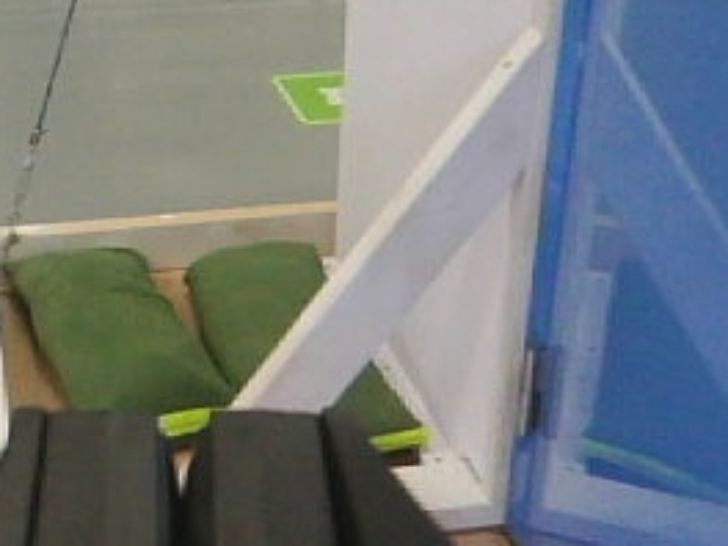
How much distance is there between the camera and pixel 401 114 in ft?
5.517

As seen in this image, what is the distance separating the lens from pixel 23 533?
0.322 ft

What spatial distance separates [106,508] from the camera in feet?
0.333

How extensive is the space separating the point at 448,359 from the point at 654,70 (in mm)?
567

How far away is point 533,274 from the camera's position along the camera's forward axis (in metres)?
1.391

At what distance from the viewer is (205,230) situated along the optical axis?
78.38 inches

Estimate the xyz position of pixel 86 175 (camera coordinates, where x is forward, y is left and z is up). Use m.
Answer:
(2.334, 0.480, 0.168)

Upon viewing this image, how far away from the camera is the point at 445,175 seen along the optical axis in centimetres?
131.4

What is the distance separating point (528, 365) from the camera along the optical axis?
4.657ft

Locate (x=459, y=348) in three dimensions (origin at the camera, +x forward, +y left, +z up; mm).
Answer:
(1571, -104, -83)

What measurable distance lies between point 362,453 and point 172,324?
1643mm

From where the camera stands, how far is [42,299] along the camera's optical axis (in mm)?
1784

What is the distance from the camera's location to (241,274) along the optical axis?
1856mm

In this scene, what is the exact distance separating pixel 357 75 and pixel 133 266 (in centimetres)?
41.3

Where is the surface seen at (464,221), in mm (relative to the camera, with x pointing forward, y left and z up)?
(1347, -96, 50)

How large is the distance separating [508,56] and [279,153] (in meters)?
1.220
